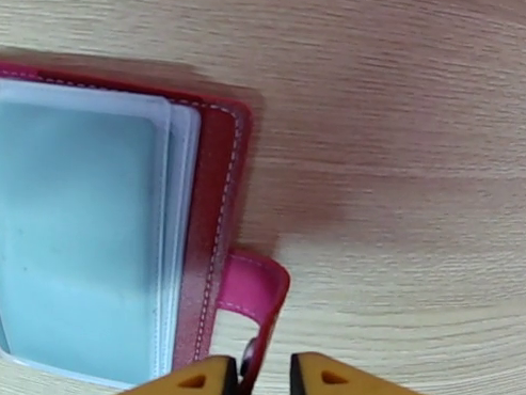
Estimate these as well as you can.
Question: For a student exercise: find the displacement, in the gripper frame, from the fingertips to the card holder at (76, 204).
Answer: Left 48 millimetres / up 24 millimetres / forward 30 millimetres.

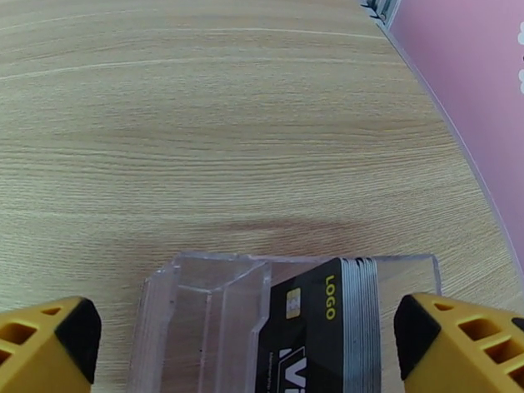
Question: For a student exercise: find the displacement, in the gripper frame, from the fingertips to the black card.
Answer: Right 17 millimetres / down 25 millimetres / forward 2 millimetres.

